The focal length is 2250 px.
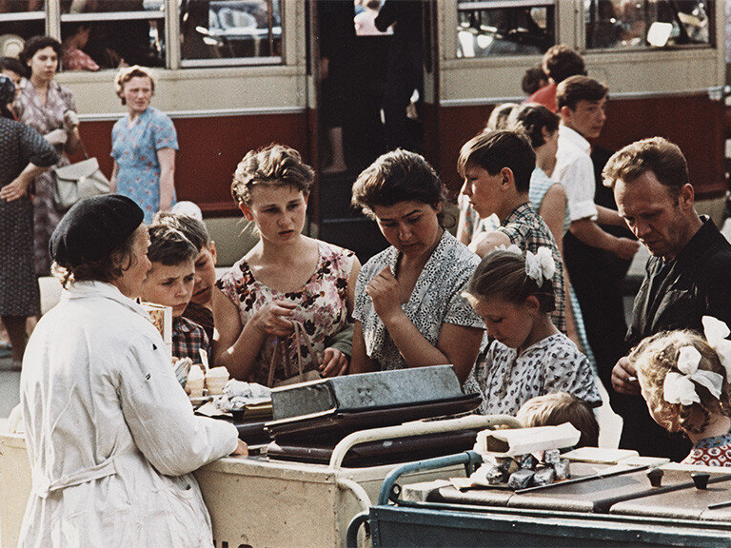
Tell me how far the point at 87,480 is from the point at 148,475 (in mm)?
165

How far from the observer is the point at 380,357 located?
7.23 metres

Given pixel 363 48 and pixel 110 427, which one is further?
pixel 363 48

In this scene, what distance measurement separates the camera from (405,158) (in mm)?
7133

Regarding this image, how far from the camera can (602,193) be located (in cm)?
1344

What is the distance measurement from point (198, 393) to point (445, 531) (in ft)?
7.85

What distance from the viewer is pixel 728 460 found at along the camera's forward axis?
5.66 m

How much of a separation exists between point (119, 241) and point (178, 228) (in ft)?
7.95

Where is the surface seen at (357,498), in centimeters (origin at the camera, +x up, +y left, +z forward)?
(-51, 2, 516)

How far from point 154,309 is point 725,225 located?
746 inches

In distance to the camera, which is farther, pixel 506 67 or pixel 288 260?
pixel 506 67

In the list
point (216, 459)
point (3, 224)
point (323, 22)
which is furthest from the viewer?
point (323, 22)

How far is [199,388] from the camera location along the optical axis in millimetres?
7035

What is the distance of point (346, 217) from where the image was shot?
18.4m

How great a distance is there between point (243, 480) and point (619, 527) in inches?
58.1

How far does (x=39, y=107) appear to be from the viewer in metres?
16.3

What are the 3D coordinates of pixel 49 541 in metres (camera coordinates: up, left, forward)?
(-0.66, 0.78, 5.57)

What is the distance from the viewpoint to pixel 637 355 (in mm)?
6288

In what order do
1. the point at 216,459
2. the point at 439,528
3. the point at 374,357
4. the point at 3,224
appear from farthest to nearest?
the point at 3,224 → the point at 374,357 → the point at 216,459 → the point at 439,528

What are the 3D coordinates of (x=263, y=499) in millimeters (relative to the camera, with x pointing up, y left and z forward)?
(-550, 250, 5490)

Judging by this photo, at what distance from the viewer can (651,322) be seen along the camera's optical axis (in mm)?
6822

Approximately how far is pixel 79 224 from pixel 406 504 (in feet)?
3.95

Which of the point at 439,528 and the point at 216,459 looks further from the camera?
the point at 216,459
